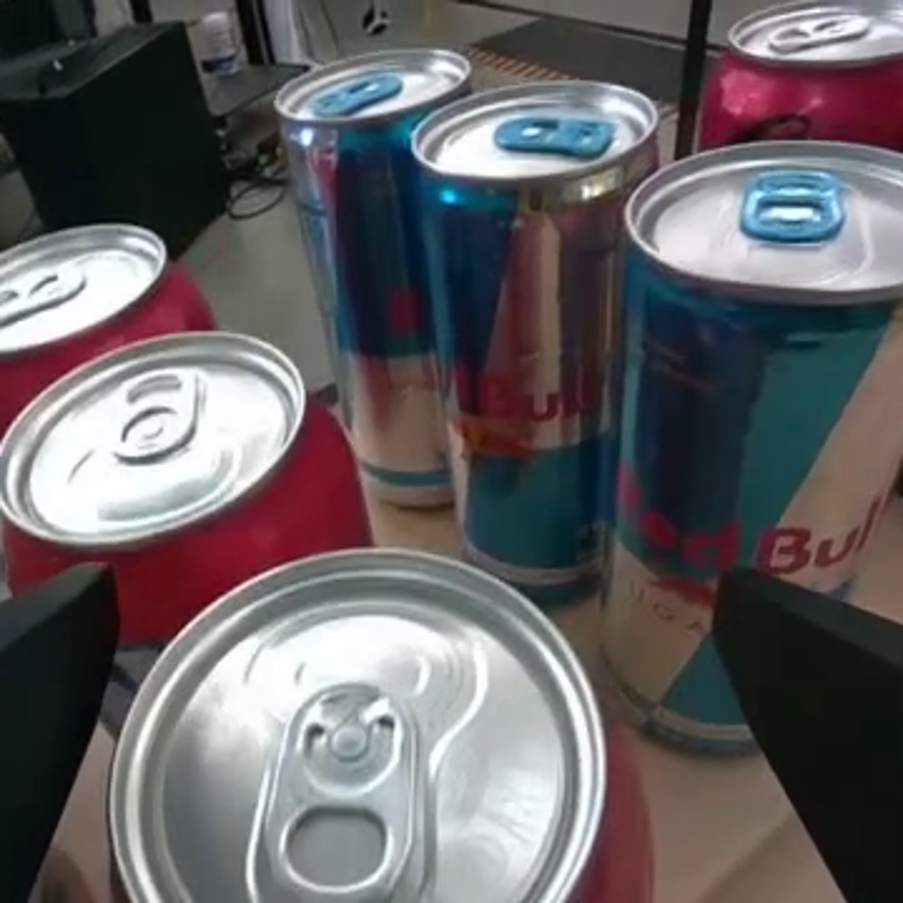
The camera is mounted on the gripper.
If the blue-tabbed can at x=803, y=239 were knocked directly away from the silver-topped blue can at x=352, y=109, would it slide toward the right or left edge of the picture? right
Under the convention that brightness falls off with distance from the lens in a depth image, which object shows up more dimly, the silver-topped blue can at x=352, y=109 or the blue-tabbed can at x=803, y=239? the silver-topped blue can
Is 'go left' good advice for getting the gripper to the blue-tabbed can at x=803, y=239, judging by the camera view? no
